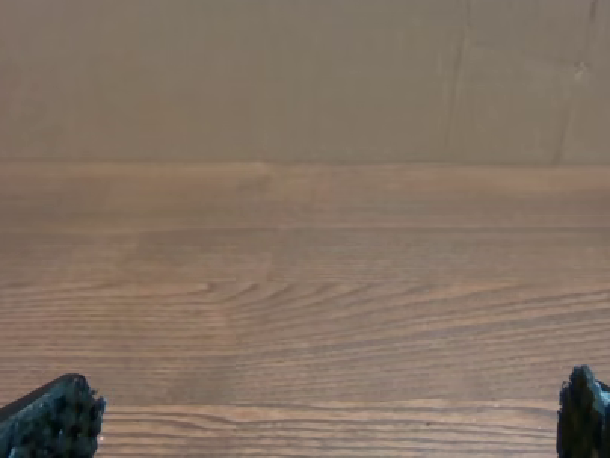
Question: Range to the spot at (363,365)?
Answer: Estimated at 32.7 centimetres.

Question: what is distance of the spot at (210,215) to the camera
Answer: Depth: 51.0 centimetres.

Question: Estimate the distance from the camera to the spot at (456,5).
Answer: It's 53.1 centimetres away.

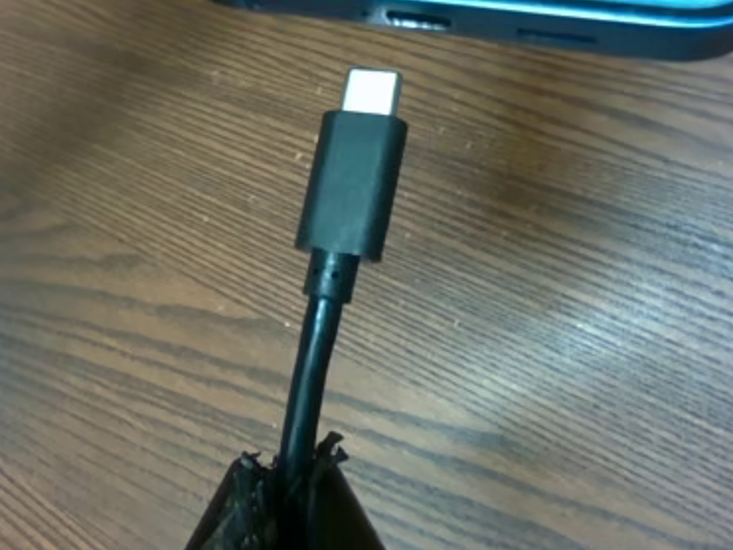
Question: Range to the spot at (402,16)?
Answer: Estimated at 8.2 centimetres.

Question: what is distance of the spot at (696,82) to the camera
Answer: Depth: 23.8 centimetres.

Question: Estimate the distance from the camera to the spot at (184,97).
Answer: It's 30.3 centimetres away.

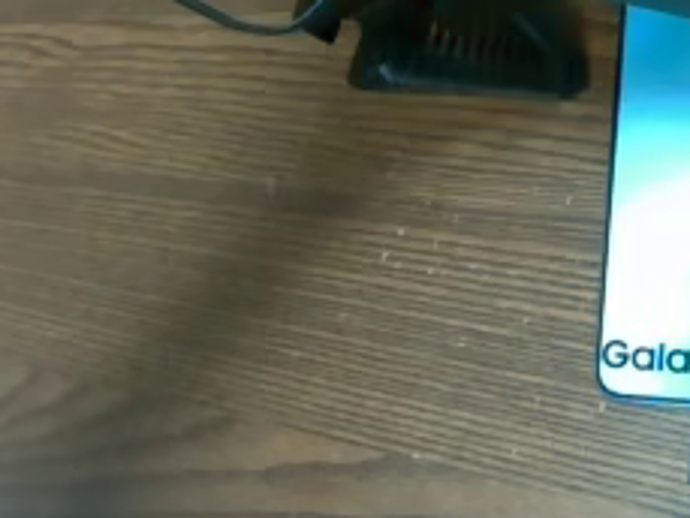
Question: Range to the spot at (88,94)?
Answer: Estimated at 46.7 centimetres.

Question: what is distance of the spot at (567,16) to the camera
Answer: Depth: 33.7 centimetres.

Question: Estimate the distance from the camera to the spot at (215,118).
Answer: It's 42.1 centimetres away.

